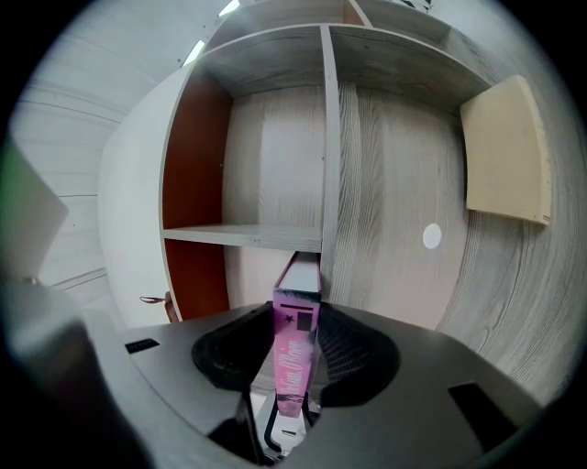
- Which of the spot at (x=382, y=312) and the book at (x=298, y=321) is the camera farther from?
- The spot at (x=382, y=312), it's more distant.
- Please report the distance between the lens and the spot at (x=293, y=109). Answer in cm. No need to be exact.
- Roughly 21 centimetres from the viewpoint.
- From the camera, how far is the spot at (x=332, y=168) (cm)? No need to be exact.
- Looks like 10 centimetres.
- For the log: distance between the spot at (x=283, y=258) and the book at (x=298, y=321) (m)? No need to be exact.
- The distance is about 0.17 metres.
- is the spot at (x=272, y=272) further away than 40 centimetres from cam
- no
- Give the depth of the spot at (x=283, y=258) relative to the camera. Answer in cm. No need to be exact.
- Roughly 26 centimetres from the viewpoint.
